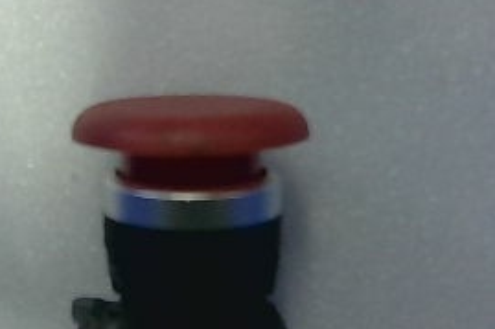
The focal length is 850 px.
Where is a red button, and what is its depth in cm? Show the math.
Pixel: (181, 144)
Edge pixels: (80, 142), (295, 142)
Size in the image = 295 - 80 = 215 px
Actual size: about 3.5 cm
Depth = focal length * actual size / size in the image = 850 * 3.5 / 215 = 13.8 cm
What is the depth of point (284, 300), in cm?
16.8
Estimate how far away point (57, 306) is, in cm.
16.9
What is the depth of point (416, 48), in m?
0.163
